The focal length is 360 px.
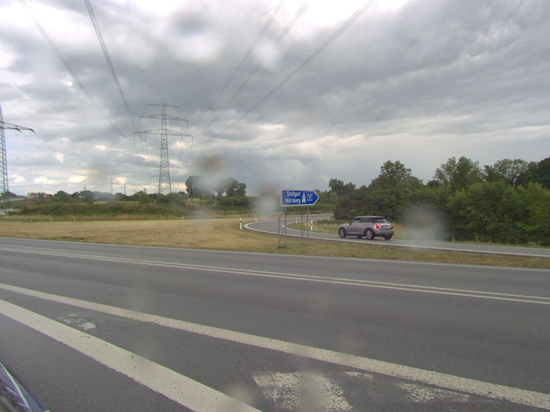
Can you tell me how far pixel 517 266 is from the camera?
9.57m

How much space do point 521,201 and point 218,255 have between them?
3204 centimetres

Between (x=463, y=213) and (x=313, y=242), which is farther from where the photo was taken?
(x=463, y=213)

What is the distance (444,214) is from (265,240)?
26.0m

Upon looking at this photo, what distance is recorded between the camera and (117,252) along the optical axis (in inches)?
594

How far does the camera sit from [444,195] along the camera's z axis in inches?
1537

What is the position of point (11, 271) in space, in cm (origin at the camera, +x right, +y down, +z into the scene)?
(-665, 162, 943)

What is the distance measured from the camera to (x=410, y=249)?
14.7m

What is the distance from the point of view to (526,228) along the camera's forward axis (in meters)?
30.4

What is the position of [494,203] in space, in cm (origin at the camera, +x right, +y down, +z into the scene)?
(2100, -27, 3288)

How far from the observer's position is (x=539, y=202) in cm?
3016

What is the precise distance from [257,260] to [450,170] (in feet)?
239

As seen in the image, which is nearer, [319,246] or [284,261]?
[284,261]

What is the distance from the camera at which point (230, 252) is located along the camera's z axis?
14545 millimetres

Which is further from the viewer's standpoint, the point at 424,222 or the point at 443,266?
the point at 424,222

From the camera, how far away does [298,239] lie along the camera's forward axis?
21941mm

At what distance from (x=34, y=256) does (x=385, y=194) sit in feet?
200

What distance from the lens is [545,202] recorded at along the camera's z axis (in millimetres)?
29733

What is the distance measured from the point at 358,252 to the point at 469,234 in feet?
85.3

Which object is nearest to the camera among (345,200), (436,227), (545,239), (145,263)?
(145,263)

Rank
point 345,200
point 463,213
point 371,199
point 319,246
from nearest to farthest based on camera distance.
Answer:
point 319,246 < point 463,213 < point 371,199 < point 345,200

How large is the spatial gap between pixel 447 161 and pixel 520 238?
144 feet

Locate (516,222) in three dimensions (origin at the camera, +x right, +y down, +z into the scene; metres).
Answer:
(23.95, 1.63, 33.97)
